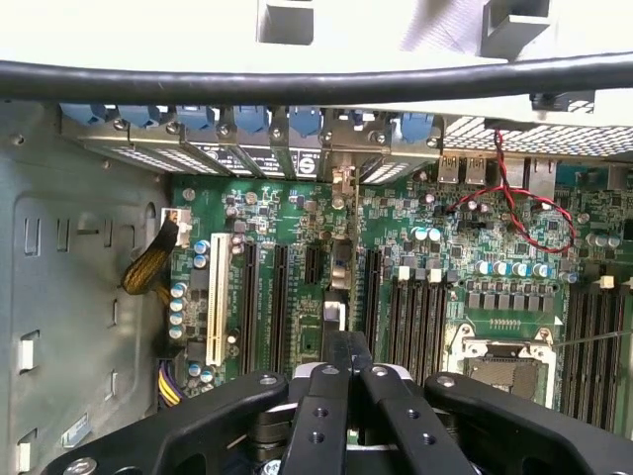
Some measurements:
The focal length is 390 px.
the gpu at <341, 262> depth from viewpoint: 198 mm
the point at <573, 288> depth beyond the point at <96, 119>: 124 mm
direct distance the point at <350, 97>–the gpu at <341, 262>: 109 mm
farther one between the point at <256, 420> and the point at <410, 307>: the point at <410, 307>
